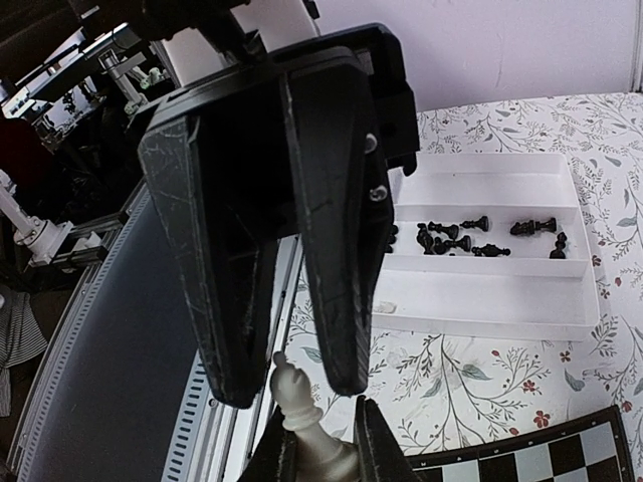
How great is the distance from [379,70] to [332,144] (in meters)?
0.049

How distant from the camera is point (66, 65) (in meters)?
0.716

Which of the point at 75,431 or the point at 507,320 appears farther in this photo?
the point at 75,431

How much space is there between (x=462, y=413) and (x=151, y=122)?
1.080ft

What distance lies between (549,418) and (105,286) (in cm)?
75.3

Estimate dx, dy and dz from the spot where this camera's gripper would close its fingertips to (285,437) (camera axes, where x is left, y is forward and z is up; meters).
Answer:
(0.010, -0.022, 0.005)

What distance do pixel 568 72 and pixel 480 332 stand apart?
2.027 feet

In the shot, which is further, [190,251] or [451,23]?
[451,23]

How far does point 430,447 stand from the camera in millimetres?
266

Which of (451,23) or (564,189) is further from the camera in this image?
(451,23)

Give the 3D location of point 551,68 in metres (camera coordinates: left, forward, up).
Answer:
(-0.476, 0.545, 0.355)

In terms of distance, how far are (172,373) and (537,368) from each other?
0.442m

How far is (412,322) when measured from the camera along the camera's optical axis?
0.340 meters

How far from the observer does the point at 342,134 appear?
3.05 inches

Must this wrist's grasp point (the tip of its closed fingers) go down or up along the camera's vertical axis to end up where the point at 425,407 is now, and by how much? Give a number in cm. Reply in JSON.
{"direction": "down", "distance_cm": 11.1}

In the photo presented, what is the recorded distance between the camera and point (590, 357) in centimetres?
25.6

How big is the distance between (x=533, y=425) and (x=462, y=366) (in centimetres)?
9.6

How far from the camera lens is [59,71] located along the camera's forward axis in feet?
2.383

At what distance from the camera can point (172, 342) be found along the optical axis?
1.467 feet

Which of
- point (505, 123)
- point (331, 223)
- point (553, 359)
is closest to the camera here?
point (331, 223)

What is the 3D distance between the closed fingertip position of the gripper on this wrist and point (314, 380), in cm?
27.8

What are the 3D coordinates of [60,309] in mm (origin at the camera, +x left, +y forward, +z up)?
(635, 648, -172)

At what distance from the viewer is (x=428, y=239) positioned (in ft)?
1.339

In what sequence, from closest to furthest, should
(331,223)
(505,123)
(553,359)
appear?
1. (331,223)
2. (553,359)
3. (505,123)

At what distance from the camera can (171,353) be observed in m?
0.435

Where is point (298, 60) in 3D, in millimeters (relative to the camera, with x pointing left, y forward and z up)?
(7, 93, 53)

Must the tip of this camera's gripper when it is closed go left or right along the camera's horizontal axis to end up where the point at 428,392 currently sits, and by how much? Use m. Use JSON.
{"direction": "right", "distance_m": 0.102}
